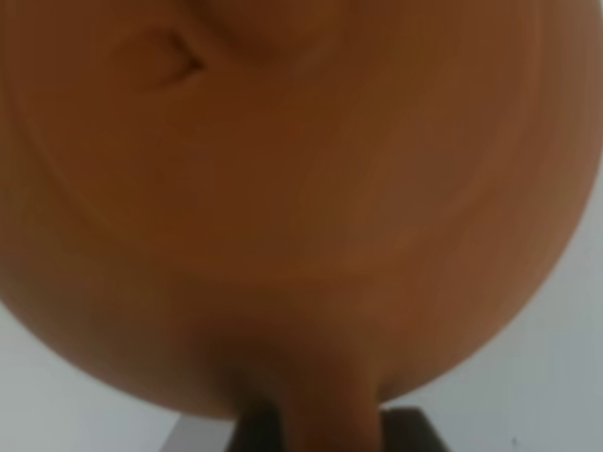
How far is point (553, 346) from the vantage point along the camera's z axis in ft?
1.275

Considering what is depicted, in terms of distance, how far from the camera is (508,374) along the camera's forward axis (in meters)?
0.393

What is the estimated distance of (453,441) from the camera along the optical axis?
15.65 inches

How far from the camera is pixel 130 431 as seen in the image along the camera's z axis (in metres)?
0.367

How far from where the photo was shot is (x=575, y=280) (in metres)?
0.386

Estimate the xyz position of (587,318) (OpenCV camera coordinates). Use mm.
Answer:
(109, 35, 386)

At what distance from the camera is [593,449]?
38.9cm

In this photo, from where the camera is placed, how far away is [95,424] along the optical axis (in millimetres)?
343

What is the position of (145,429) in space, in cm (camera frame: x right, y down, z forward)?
(-5.9, 7.6, 37.6)

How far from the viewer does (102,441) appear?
13.86 inches

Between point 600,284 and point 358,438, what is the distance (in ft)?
0.979

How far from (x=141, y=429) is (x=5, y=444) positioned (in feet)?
0.259

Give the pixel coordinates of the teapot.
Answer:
(262, 102)
